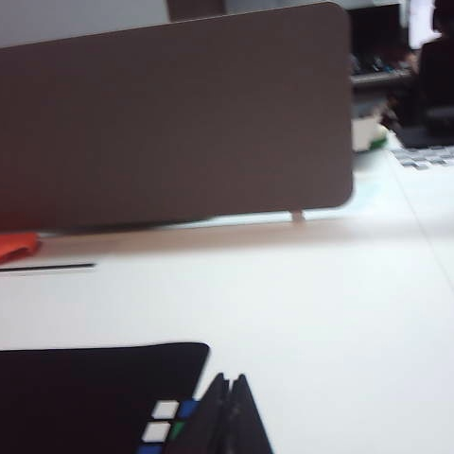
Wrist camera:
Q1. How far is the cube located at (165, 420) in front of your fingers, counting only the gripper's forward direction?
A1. 4.7 in

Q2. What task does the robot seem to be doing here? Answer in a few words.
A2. Possibly reaching for a multicoloured cube

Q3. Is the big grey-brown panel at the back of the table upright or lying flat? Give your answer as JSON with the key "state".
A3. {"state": "upright"}

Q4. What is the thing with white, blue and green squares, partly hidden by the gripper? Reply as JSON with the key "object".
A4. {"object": "puzzle cube"}

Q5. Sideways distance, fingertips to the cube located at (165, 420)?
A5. Left: 2.7 in

